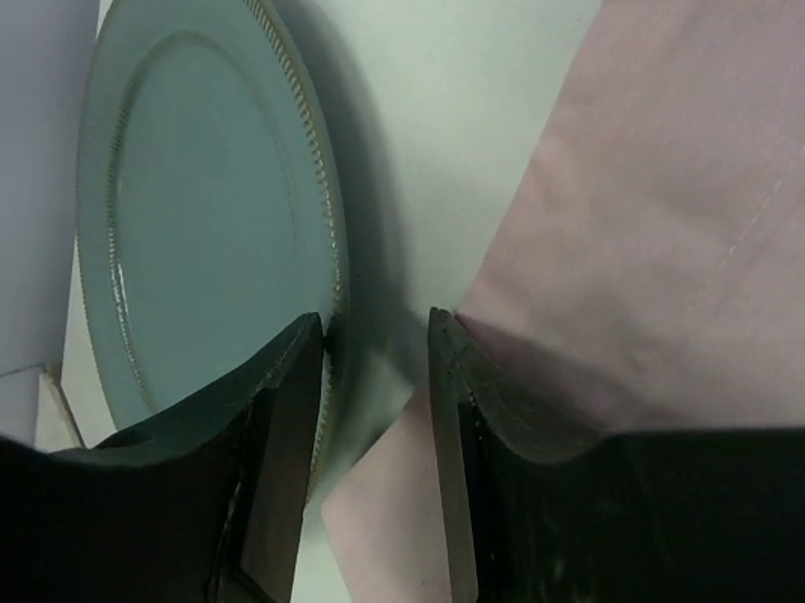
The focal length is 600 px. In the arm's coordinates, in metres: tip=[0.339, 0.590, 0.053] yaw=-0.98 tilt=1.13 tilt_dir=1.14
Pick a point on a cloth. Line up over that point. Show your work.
Cloth: at (676, 278)
Going straight down, the gripper lands at: (411, 318)
Error right in the image ≈ 0.071 m
Error up in the image ≈ 0.013 m
Image right, in the arm's axes = (cos(yaw), sin(yaw)) = (cos(-0.98), sin(-0.98)) = (0.557, -0.830)
Image up, in the arm's axes = (-sin(yaw), cos(yaw)) = (0.830, 0.557)
Move = error right · image right + error up · image up = 0.071 · (0.557, -0.830) + 0.013 · (0.830, 0.557) = (0.050, -0.052) m
New position = tip + move = (0.339, 0.590) + (0.050, -0.052) = (0.389, 0.538) m
Length of the move = √(0.050² + (-0.052)²) = 0.072 m
Lined up already (within 0.02 m)? 0.072 ≥ 0.02, so no
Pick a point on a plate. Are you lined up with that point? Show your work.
Plate: at (210, 217)
Going straight down, the gripper lands at: (411, 318)
Error right in the image ≈ -0.096 m
Error up in the image ≈ 0.032 m
Image right, in the arm's axes = (cos(yaw), sin(yaw)) = (cos(-0.98), sin(-0.98)) = (0.557, -0.830)
Image up, in the arm's axes = (-sin(yaw), cos(yaw)) = (0.830, 0.557)
Move = error right · image right + error up · image up = -0.096 · (0.557, -0.830) + 0.032 · (0.830, 0.557) = (-0.027, 0.098) m
New position = tip + move = (0.339, 0.590) + (-0.027, 0.098) = (0.312, 0.688) m
Length of the move = √((-0.027)² + 0.098²) = 0.102 m
Lined up (within 0.02 m)? 0.102 ≥ 0.02, so no
